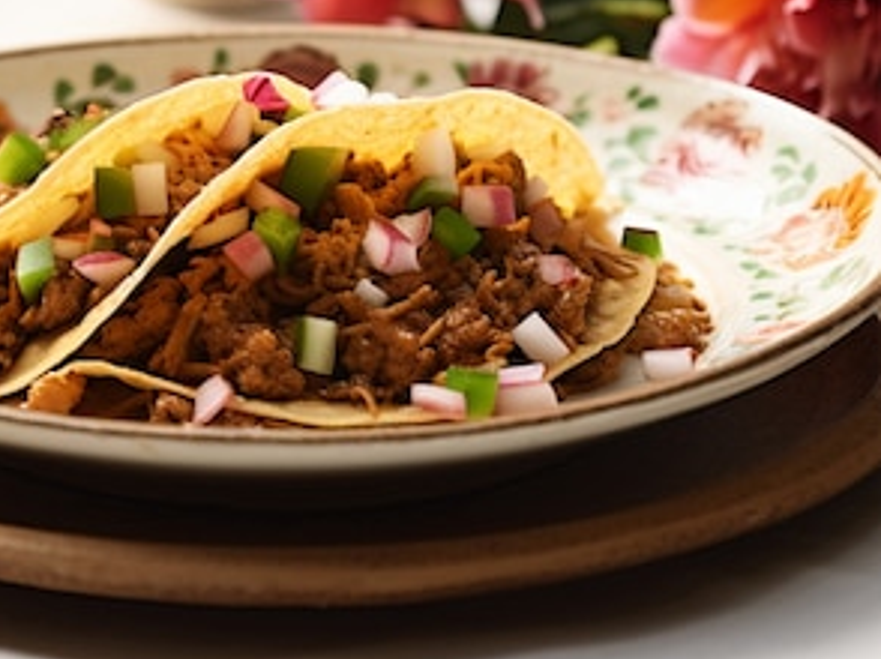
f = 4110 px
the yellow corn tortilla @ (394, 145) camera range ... 34.7 inches
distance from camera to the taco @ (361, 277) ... 33.7 inches
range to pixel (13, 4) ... 49.8 inches
